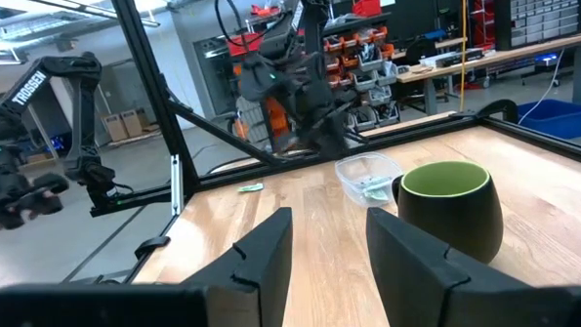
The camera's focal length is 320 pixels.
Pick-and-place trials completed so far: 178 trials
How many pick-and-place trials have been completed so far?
178 trials

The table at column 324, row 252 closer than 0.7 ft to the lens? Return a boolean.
false

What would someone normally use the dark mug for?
It is normally used for holding drinks such as coffee or tea.

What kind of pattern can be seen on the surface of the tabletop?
It has a light wood-grain pattern.

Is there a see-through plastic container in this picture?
Yes, there is.

